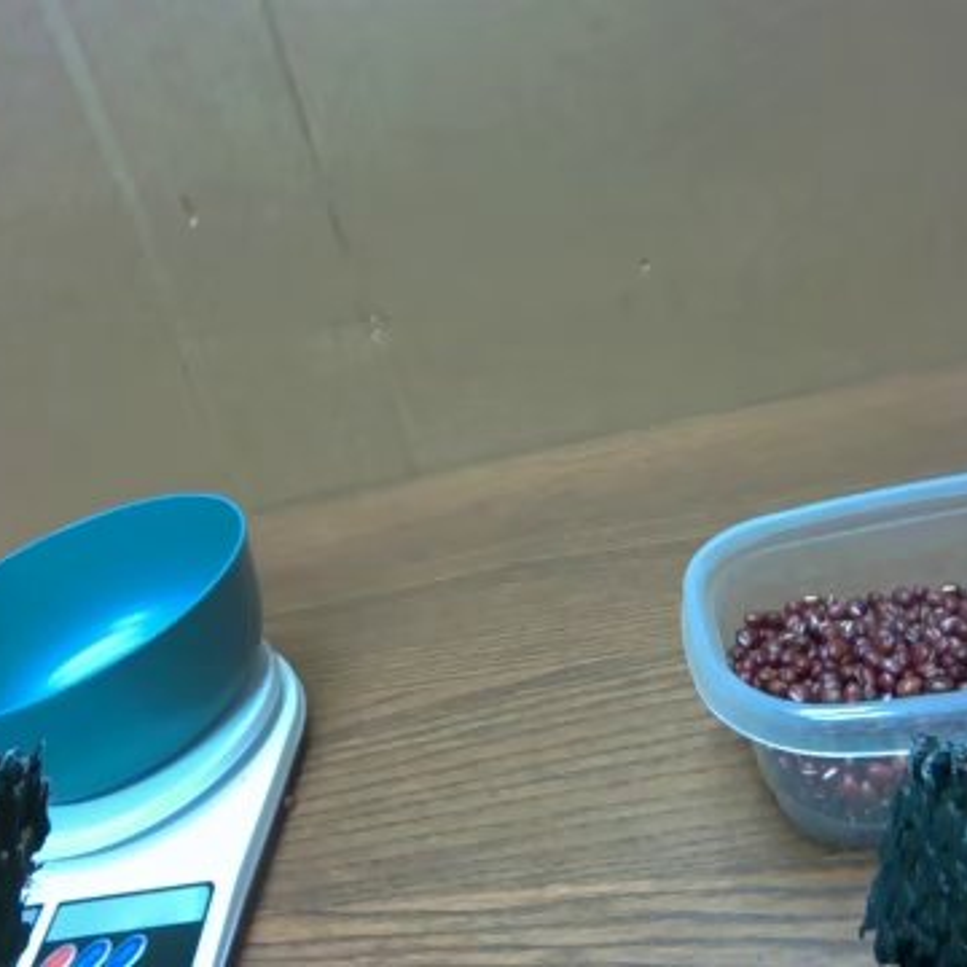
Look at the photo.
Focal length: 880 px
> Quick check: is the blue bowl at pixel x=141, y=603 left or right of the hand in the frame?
left
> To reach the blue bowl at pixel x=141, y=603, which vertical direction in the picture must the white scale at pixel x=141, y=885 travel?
up
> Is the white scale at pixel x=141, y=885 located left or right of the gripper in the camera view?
left
